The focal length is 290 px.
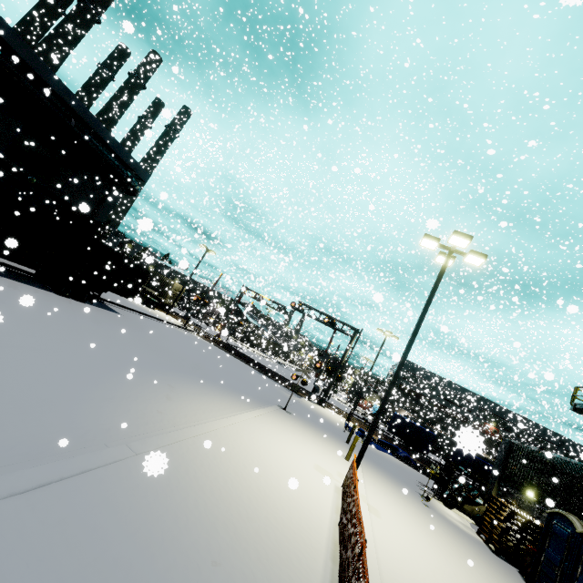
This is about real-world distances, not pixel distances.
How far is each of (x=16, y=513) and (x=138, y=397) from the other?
18.7 ft

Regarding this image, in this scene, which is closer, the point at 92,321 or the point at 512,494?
the point at 92,321

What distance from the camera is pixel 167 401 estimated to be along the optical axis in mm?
9672

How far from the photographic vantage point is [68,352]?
9.27 m

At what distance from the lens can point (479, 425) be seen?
6175 cm

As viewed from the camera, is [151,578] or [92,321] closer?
[151,578]

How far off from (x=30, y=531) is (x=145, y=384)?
7275 millimetres

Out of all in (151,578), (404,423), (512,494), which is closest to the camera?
(151,578)

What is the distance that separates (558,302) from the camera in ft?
26.6

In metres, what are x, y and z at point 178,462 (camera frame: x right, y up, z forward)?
(-2.31, -3.51, 5.99)

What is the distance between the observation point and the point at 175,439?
677 cm

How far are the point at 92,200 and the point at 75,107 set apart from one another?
22.0 feet

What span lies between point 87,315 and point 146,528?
14.5 meters

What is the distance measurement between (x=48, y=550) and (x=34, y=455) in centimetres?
211

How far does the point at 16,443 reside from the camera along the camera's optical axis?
461 cm

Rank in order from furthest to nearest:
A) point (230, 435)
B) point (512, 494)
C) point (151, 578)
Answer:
point (512, 494) → point (230, 435) → point (151, 578)

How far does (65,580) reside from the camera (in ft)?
9.46

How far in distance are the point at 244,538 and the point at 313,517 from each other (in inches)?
101

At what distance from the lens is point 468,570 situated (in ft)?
29.7

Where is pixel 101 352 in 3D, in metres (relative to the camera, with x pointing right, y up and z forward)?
(-7.07, -2.29, 10.84)

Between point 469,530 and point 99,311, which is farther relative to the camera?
point 99,311

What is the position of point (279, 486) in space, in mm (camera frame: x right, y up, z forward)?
(-309, -4910, 7324)

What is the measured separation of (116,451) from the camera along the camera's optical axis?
5191 mm
